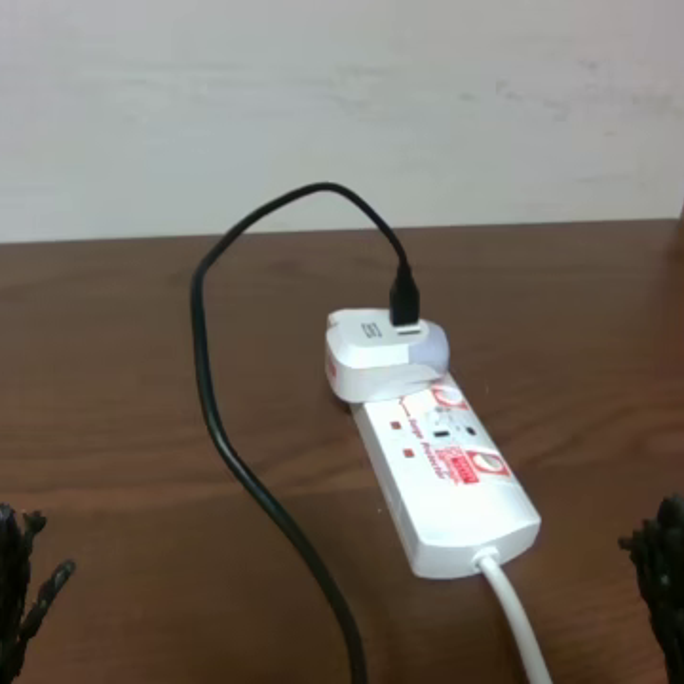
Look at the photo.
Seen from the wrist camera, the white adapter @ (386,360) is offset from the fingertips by 34 mm to the right.
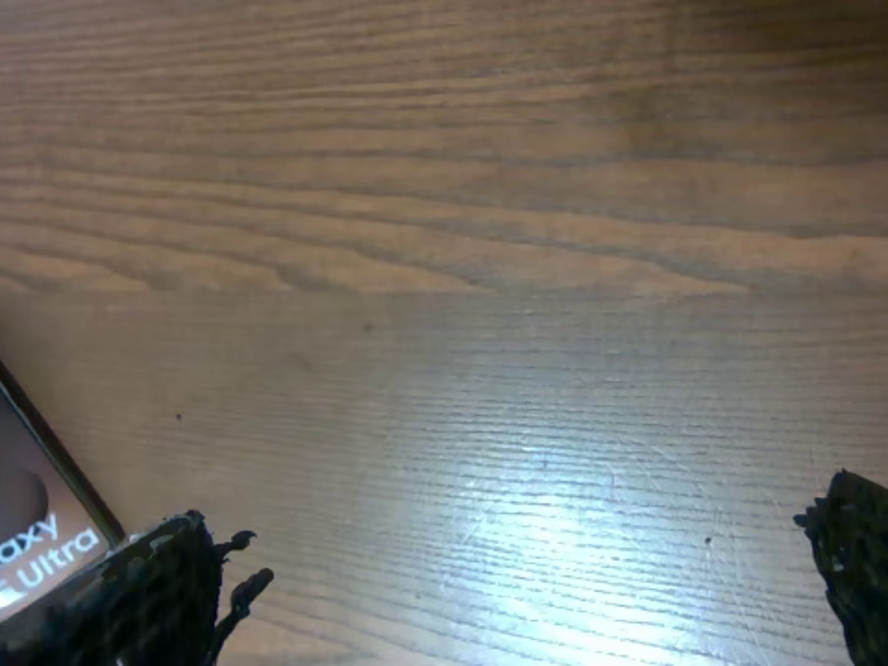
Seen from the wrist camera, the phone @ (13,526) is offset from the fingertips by 263 mm to the left.
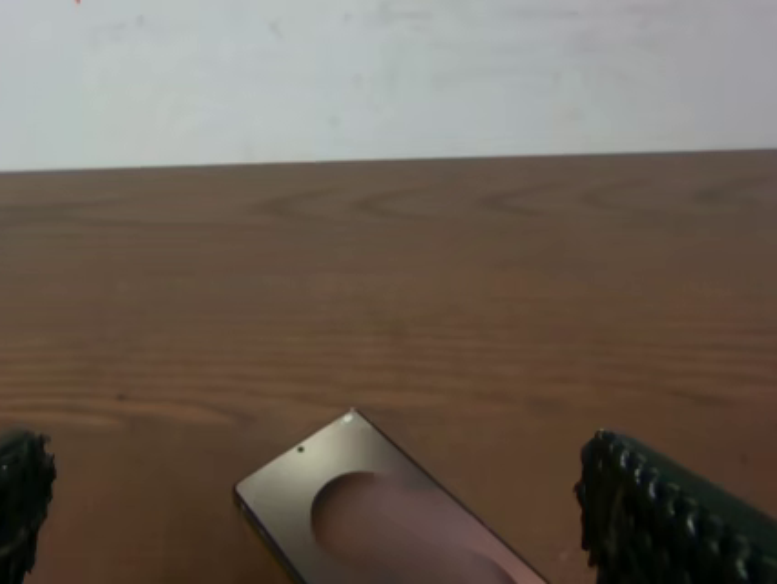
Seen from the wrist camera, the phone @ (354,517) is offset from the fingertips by 16 mm to the right.
